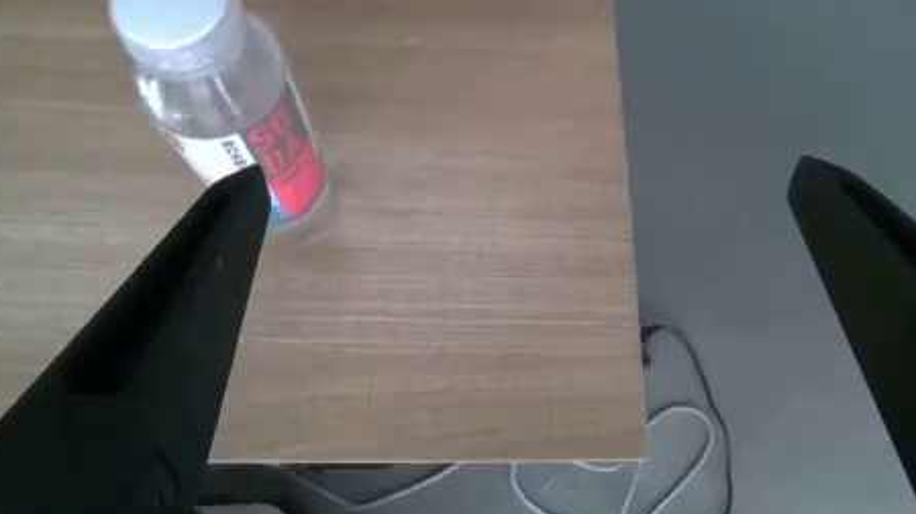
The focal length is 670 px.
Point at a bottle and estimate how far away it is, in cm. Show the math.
Position in the image: (217, 94)
Edge pixels: (151, 117), (286, 64)
Size in pixels = √((286 - 151)² + (117 - 64)²) = 145 px
Physical size ≈ 5.3 cm
Distance = focal length × physical size / size in pixels = 670 × 5.3 / 145 = 24.5 cm
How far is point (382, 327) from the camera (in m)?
0.378
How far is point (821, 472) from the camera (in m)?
1.093
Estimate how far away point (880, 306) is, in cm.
9.4
